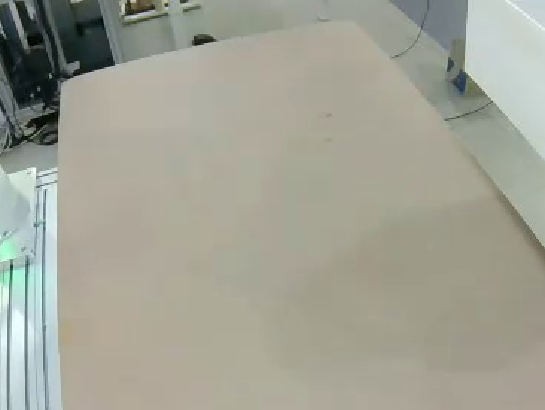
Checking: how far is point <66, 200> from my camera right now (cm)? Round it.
74 centimeters

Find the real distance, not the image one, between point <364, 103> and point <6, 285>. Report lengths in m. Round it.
0.67 meters

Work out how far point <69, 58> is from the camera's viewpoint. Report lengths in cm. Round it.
271 centimeters

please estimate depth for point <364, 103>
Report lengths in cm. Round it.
85 centimeters

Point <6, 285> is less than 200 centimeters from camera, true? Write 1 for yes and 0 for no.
1

